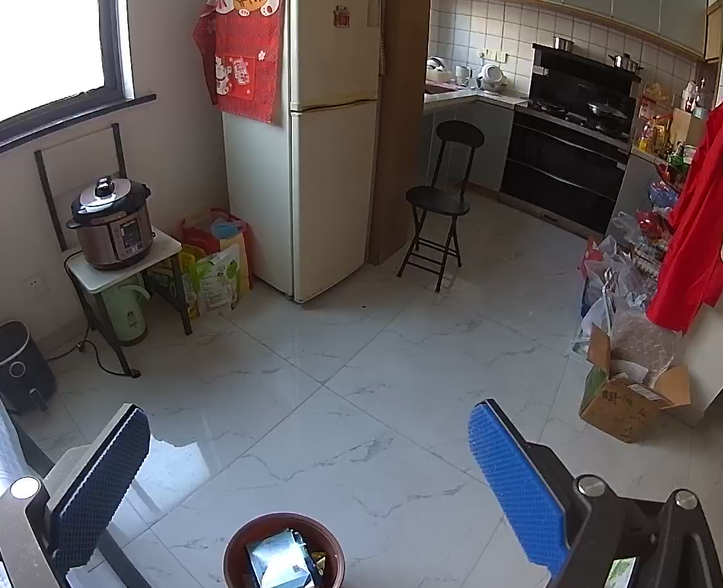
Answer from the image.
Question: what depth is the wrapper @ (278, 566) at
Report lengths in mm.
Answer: 691

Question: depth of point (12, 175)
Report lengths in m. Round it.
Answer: 0.95

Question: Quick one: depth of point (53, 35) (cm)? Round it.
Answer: 92

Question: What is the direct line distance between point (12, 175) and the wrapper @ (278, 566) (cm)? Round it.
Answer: 149

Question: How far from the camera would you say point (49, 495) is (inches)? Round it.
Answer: 2

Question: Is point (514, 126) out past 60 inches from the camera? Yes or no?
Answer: yes

